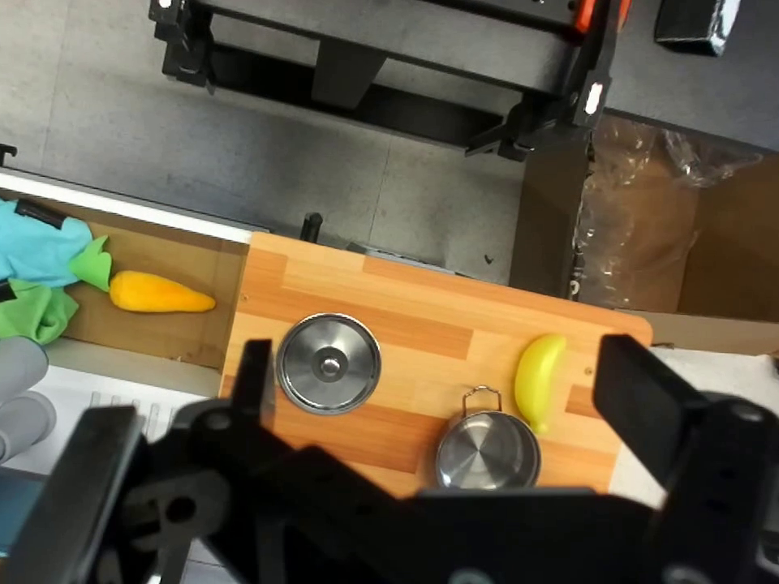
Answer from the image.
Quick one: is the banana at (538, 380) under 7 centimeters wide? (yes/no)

Yes

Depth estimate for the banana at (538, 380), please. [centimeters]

~58 centimeters

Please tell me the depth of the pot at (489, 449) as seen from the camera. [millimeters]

~606 millimeters

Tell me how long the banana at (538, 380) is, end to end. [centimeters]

~9 centimeters

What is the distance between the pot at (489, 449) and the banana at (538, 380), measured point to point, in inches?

~4 inches

